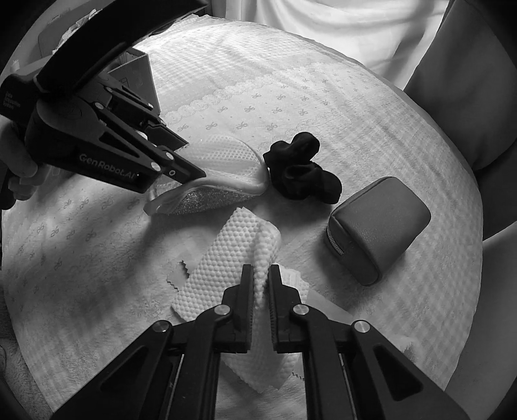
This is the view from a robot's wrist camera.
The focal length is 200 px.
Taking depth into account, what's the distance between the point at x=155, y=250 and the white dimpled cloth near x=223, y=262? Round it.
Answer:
0.07 meters.
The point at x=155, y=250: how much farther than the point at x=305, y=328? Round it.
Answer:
0.09 meters.
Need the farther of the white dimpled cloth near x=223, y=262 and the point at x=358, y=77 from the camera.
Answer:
The point at x=358, y=77.
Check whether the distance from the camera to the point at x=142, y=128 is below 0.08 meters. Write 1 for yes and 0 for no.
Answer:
0
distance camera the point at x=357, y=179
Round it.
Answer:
0.20 meters.
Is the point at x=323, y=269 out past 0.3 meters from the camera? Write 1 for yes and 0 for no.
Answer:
0
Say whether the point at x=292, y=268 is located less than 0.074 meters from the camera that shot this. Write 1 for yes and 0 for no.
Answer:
0
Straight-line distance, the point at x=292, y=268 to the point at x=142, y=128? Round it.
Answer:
0.17 meters.
